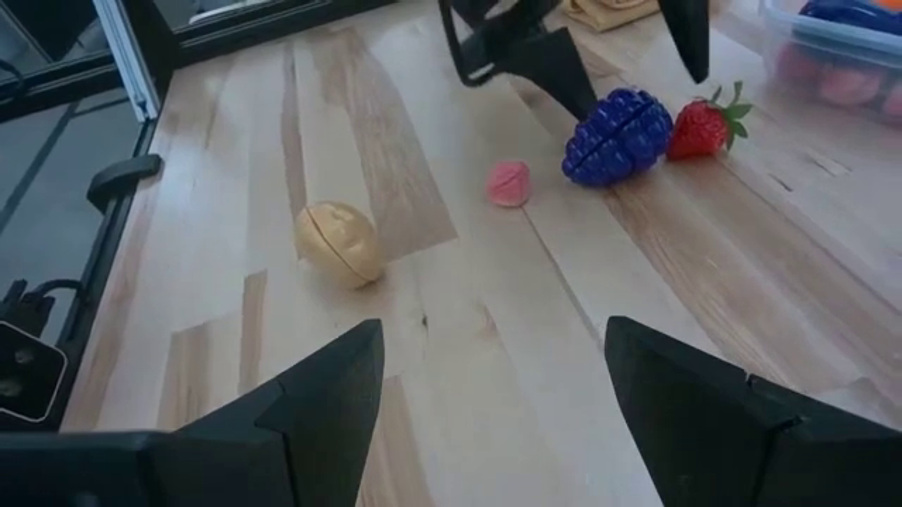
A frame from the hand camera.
[request] Would swinging the camera right bring the red green-leafed strawberry at (709, 127) closer to the middle of the image?
[reply] yes
[request] In the picture, is moving to the red green-leafed strawberry at (709, 127) from the centre a move away from or towards the left edge?
[reply] away from
